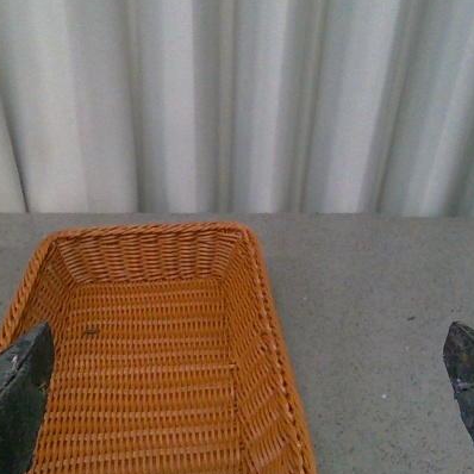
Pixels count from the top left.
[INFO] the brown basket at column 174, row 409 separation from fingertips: 13.0 inches
